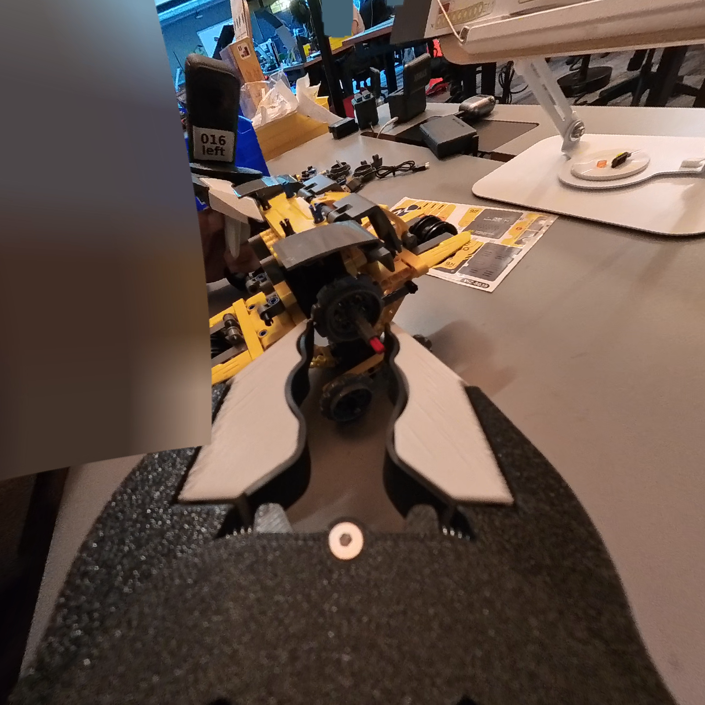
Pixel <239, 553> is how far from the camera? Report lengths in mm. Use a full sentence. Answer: Pixel <239, 553> is at a depth of 50 millimetres.
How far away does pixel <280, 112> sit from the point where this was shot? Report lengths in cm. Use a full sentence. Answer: Relative to the camera, pixel <280, 112> sits at a depth of 76.1 centimetres.
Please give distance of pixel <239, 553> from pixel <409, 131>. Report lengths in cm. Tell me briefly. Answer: Straight-line distance, pixel <239, 553> to pixel <409, 131>: 72.9 centimetres.
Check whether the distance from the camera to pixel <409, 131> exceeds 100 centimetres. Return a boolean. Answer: false
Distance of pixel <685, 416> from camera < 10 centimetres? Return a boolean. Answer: false
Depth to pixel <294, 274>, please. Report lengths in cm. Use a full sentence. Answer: Pixel <294, 274> sits 14.0 centimetres from the camera.
